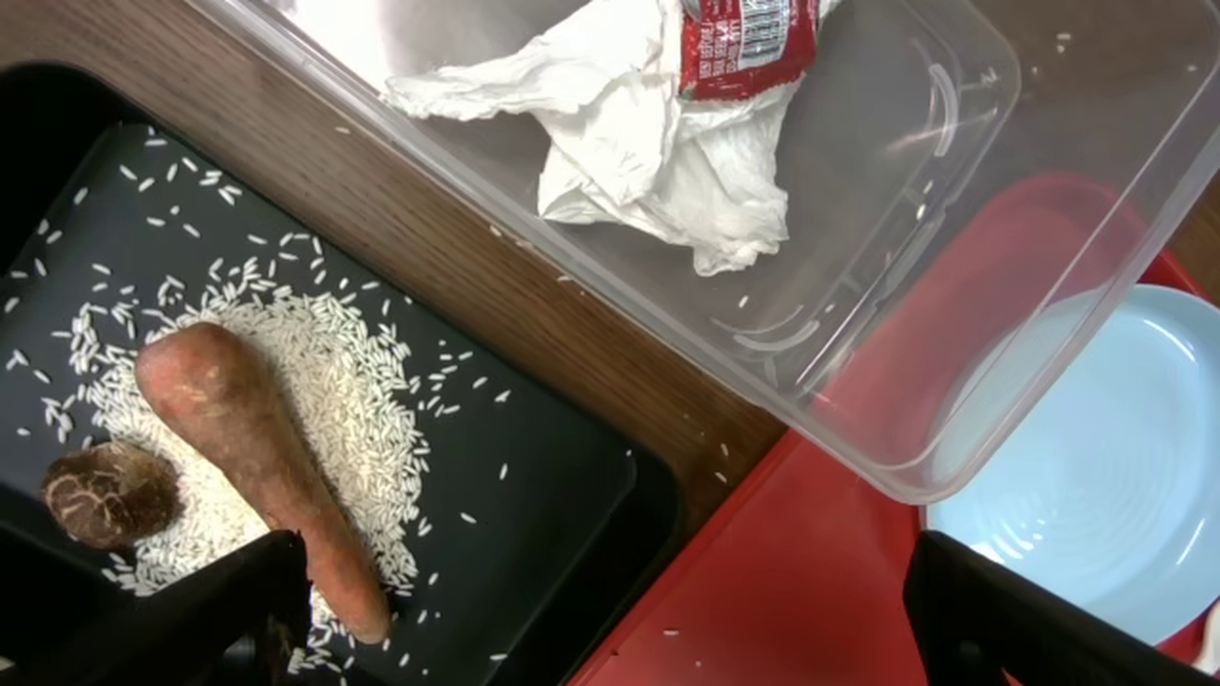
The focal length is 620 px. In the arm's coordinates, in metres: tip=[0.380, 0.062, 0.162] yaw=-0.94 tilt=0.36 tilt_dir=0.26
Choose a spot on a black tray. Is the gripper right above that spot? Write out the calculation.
Black tray: pixel (544, 570)
Going straight down, the gripper lands at: (552, 375)
Error right in the image ≈ -0.003 m
Error up in the image ≈ -0.089 m
Image right, in the arm's axes = (cos(yaw), sin(yaw)) = (cos(-0.94), sin(-0.94)) = (0.590, -0.808)
Image up, in the arm's axes = (-sin(yaw), cos(yaw)) = (0.808, 0.590)
Move = error right * image right + error up * image up = -0.003 * (0.590, -0.808) + (-0.089) * (0.808, 0.590) = (-0.074, -0.050) m
Target = tip + move = (0.380, 0.062) + (-0.074, -0.050) = (0.306, 0.012) m
Distance to move = sqrt((-0.074)^2 + (-0.050)^2) = 0.089 m
Lined up (within 0.02 m)? 0.089 >= 0.02, so no
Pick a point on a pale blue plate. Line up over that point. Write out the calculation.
Pale blue plate: pixel (1087, 507)
Going straight down, the gripper lands at: (552, 375)
Error right in the image ≈ 0.271 m
Error up in the image ≈ -0.070 m
Image right, in the arm's axes = (cos(yaw), sin(yaw)) = (cos(-0.94), sin(-0.94)) = (0.590, -0.808)
Image up, in the arm's axes = (-sin(yaw), cos(yaw)) = (0.808, 0.590)
Move = error right * image right + error up * image up = 0.271 * (0.590, -0.808) + (-0.070) * (0.808, 0.590) = (0.103, -0.260) m
Target = tip + move = (0.380, 0.062) + (0.103, -0.260) = (0.483, -0.198) m
Distance to move = sqrt(0.103^2 + (-0.260)^2) = 0.280 m
Already lined up (within 0.02 m)? 0.280 >= 0.02, so no
